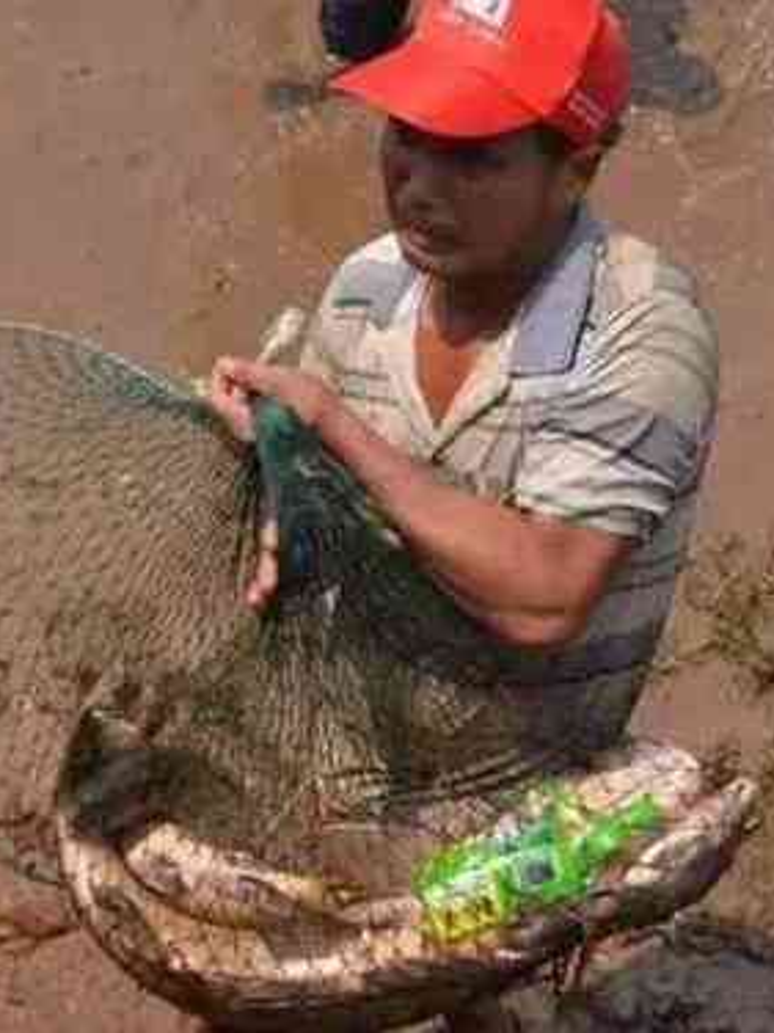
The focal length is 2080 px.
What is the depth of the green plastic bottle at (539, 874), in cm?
245.9
